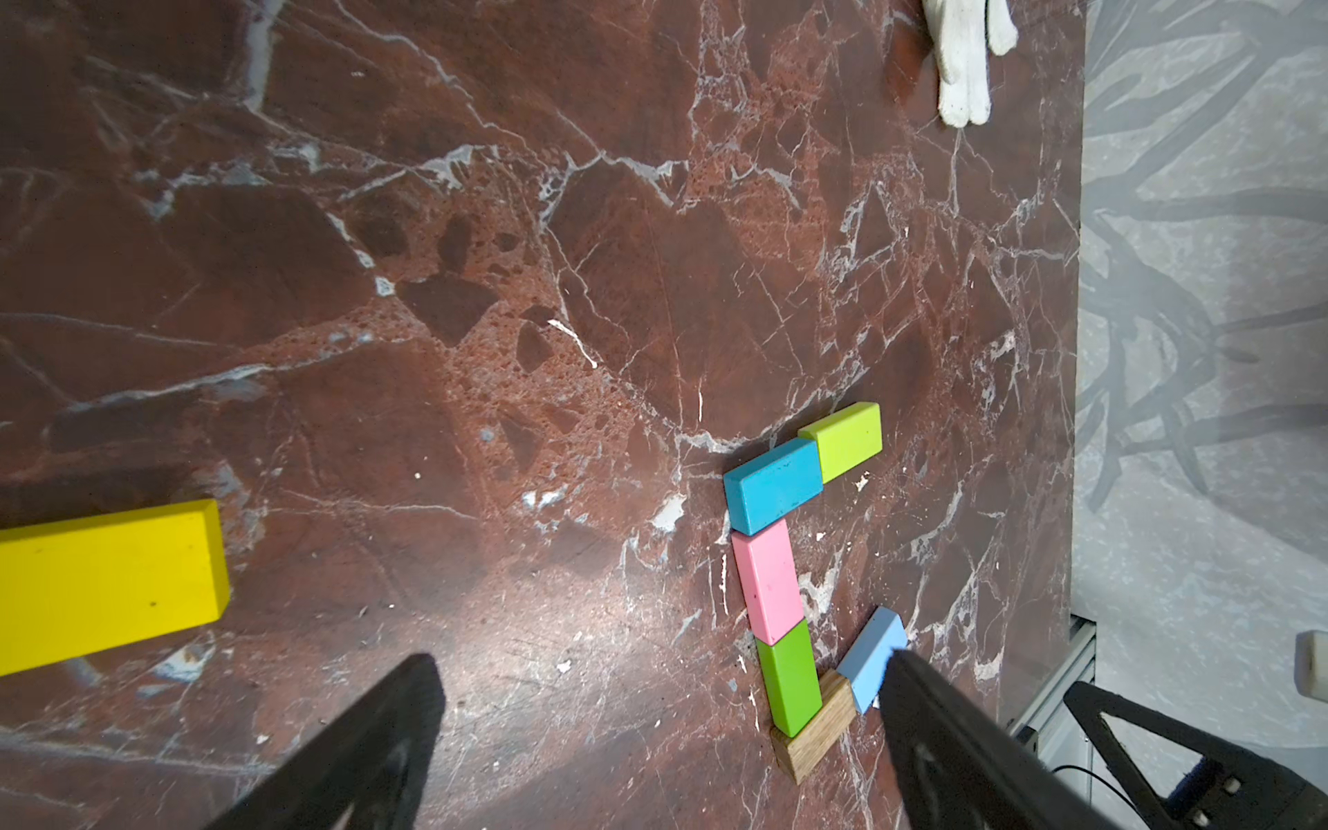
> how long is the pink block @ (x=763, y=551) actually, not in the image
(Unit: millimeters) Return JSON.
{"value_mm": 60}
> Would you say the light blue block @ (x=772, y=485) is wider than 20 mm? Return JSON.
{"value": true}
> I'm about to grab the pink block @ (x=763, y=551). How wide is it in millimeters? Return JSON.
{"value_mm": 32}
> So how far away from us is the pink block @ (x=763, y=551) in this picture in millimeters? Return JSON.
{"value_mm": 247}
> Give me the direct distance from the light blue block @ (x=772, y=485) to the green block @ (x=786, y=658). (Unit: millimeters) Return JSON.
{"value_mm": 95}
